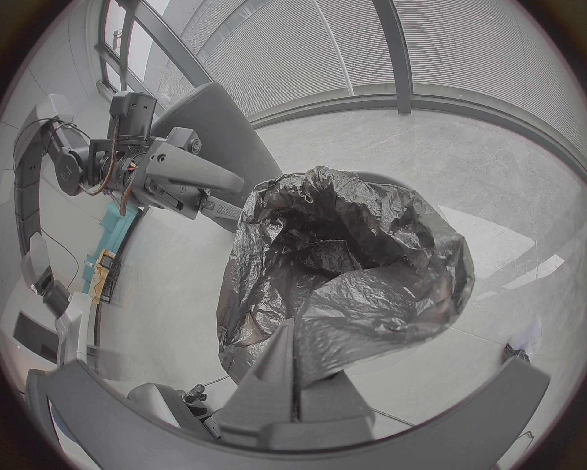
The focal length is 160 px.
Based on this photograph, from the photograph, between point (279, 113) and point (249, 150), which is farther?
point (279, 113)

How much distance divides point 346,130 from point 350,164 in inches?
11.38

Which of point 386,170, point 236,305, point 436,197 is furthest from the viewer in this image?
point 386,170

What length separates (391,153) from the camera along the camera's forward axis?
47.3cm

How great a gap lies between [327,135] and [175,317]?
1.140m

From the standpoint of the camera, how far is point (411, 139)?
1.514ft

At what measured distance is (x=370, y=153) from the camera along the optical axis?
0.520m

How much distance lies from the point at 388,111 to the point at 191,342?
138.9cm

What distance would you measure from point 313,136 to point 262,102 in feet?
2.465

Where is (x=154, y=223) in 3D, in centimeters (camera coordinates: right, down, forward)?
(-155.1, -13.0, 140.5)

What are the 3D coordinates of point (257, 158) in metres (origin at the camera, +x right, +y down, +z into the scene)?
(-0.103, -0.223, 0.426)

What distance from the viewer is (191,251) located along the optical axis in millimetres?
733

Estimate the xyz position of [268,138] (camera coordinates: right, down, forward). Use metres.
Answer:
(-0.176, -0.695, 1.022)

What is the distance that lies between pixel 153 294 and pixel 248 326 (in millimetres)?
1078

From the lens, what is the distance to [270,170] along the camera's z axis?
481 mm

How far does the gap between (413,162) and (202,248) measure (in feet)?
3.094

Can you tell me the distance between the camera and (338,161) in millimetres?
572

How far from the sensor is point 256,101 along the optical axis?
106.7 cm

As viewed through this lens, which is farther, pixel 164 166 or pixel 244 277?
pixel 244 277

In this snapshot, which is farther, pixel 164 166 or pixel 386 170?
pixel 386 170

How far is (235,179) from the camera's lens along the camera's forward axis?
4.09 inches

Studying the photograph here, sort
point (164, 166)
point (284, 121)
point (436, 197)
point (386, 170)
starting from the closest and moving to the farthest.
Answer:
point (164, 166) → point (436, 197) → point (386, 170) → point (284, 121)

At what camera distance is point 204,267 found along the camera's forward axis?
2.042ft
